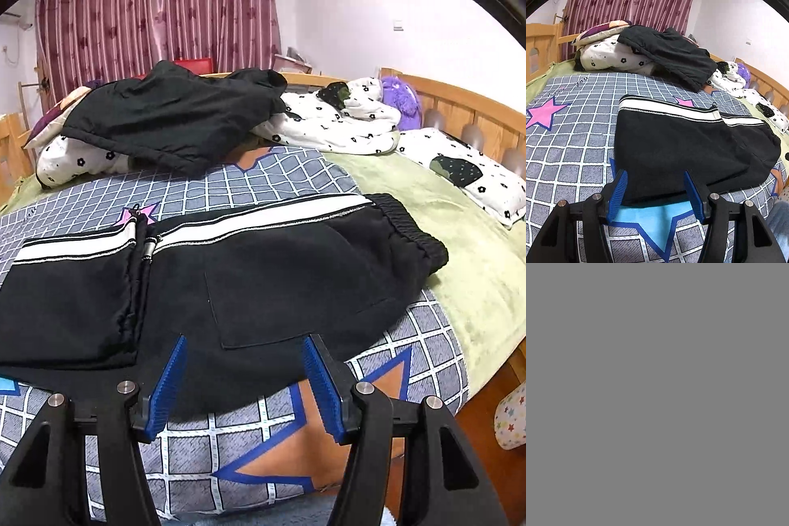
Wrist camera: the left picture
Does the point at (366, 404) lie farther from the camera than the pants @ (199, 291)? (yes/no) no
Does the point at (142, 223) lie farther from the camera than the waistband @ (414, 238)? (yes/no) yes
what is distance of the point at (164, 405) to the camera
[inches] 2.8 in
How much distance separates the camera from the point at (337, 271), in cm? 26.3 cm
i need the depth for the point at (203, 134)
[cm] 49.1 cm
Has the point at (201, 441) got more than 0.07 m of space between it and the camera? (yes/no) yes
